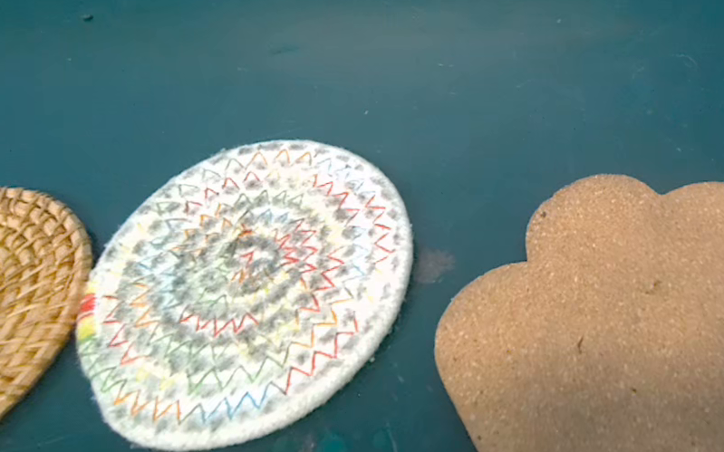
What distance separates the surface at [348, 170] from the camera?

9.4 inches

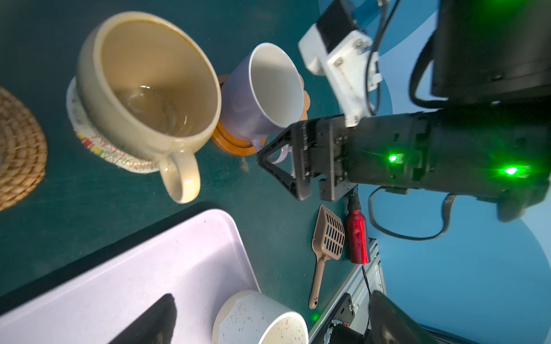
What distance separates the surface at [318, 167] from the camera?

6.6 inches

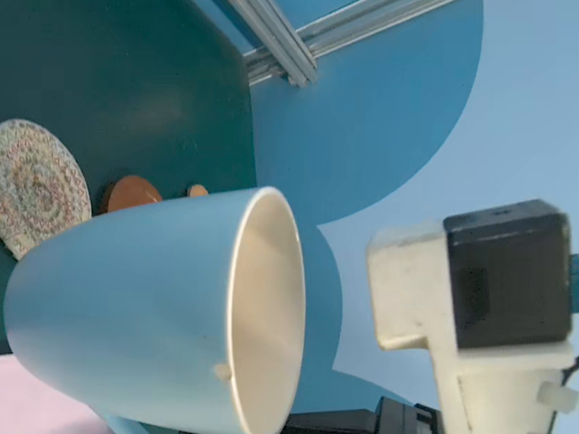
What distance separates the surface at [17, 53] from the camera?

14.0 inches

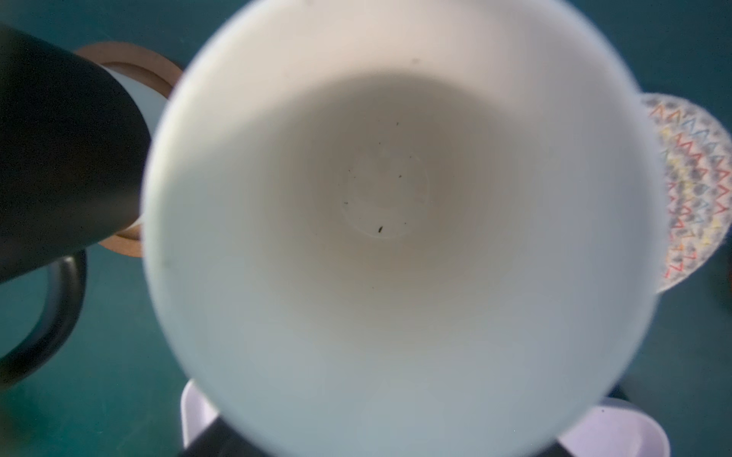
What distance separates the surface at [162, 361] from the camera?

7.2 inches

